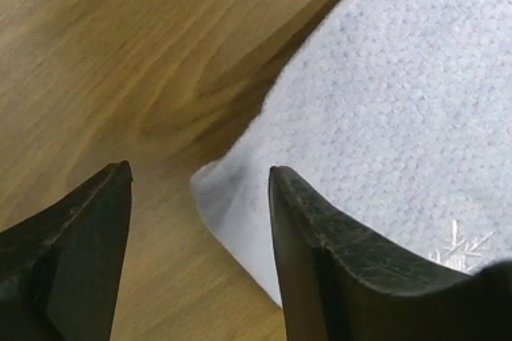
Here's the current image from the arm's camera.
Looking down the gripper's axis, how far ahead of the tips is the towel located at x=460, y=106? 0.042 m
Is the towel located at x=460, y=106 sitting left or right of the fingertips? right
